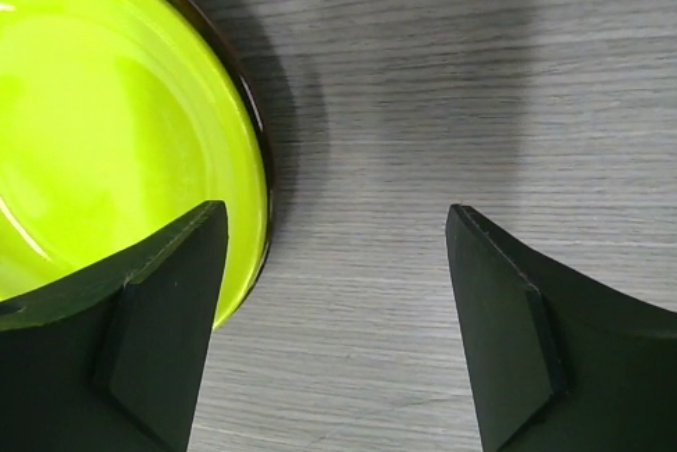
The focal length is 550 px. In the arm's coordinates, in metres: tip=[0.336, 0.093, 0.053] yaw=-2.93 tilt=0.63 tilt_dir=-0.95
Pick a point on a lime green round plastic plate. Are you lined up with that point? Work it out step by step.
Lime green round plastic plate: at (68, 116)
Spot straight below the gripper: (366, 171)
Error right in the image ≈ -0.109 m
Error up in the image ≈ 0.014 m
Image right, in the arm's axes = (cos(yaw), sin(yaw)) = (cos(-2.93), sin(-2.93)) = (-0.978, -0.210)
Image up, in the arm's axes = (-sin(yaw), cos(yaw)) = (0.210, -0.978)
Move = error right × image right + error up × image up = -0.109 × (-0.978, -0.210) + 0.014 × (0.210, -0.978) = (0.110, 0.009) m
New position = tip + move = (0.336, 0.093) + (0.110, 0.009) = (0.446, 0.102) m
Distance to move = √(0.110² + 0.009²) = 0.110 m
Lined up (within 0.02 m)? 0.110 ≥ 0.02, so no
